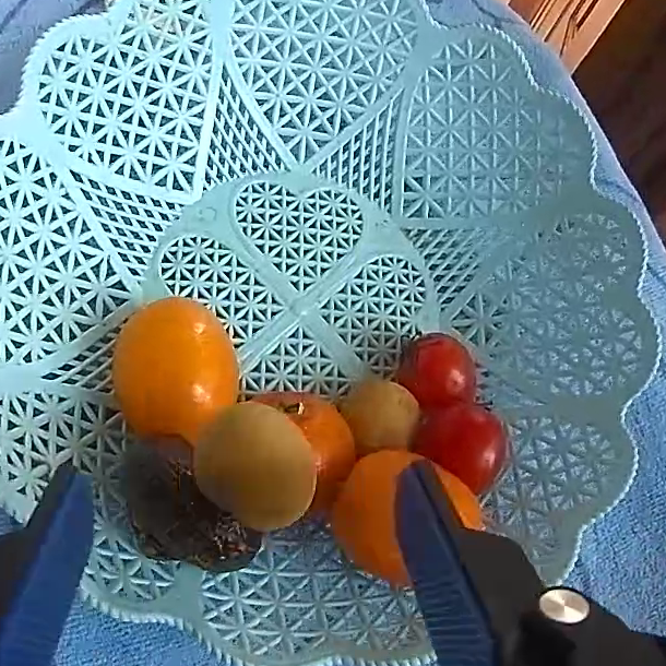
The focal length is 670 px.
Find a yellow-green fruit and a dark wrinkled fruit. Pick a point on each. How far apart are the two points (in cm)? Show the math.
Yellow-green fruit: pixel (252, 453), depth ~ 15.4 cm
Dark wrinkled fruit: pixel (174, 522), depth ~ 15.1 cm
Offset across the image ~ 2.4 cm
Depth offset = 15.4 - 15.1 = 0.3 cm
Total distance = sqrt(offset across the image**2 + depth offset**2) = sqrt(2.4**2 + 0.3**2) = 2.4 cm
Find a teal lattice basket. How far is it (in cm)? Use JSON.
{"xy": [283, 147], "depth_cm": 24.3}
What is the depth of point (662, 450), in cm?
20.7
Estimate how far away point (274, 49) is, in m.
0.229
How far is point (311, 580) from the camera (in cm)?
17.0
